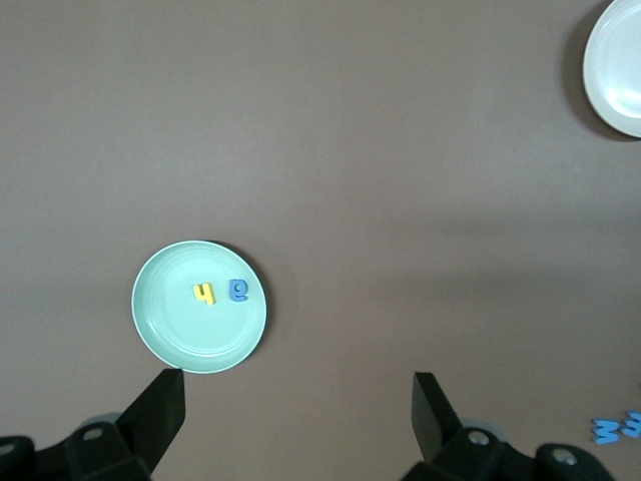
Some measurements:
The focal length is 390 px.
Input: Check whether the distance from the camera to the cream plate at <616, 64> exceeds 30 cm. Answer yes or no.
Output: yes
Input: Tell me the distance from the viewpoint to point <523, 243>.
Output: 55.6 cm
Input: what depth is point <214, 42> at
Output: 53.8 cm
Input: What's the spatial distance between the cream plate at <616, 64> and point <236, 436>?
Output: 76.7 cm
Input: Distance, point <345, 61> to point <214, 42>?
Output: 18.4 cm
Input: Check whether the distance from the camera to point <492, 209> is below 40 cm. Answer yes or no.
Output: no
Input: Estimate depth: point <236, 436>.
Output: 61.6 cm
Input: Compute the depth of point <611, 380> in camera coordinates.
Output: 57.7 cm
